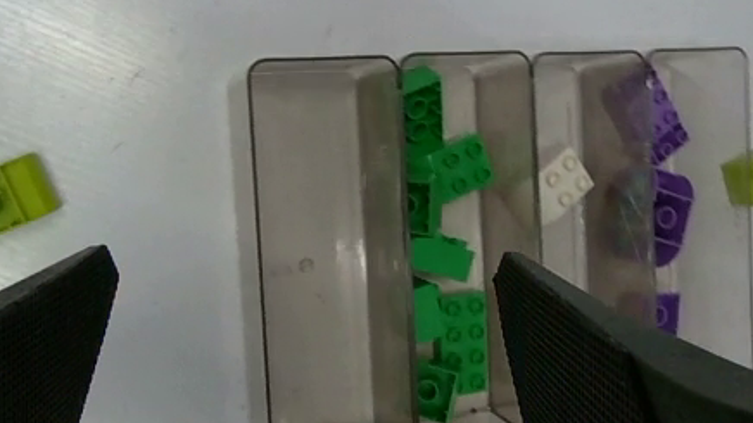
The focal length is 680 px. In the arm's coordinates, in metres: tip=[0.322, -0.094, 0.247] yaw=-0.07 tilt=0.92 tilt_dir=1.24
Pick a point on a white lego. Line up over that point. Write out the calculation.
White lego: at (569, 182)
Where the gripper would land: (185, 210)
Gap right in the picture: about 0.233 m
Gap up in the picture: about 0.018 m
Picture right, in the arm's axes = (cos(yaw), sin(yaw)) = (cos(-0.07), sin(-0.07)) = (0.998, -0.070)
Picture up, in the arm's axes = (-sin(yaw), cos(yaw)) = (0.070, 0.998)
Move = gap right * picture right + gap up * picture up = 0.233 * (0.998, -0.070) + 0.018 * (0.070, 0.998) = (0.234, 0.002) m
Goal = tip + move = (0.322, -0.094) + (0.234, 0.002) = (0.556, -0.092) m
Distance to move = sqrt(0.234^2 + 0.002^2) = 0.234 m
Lined up already (within 0.02 m)? 0.234 >= 0.02, so no
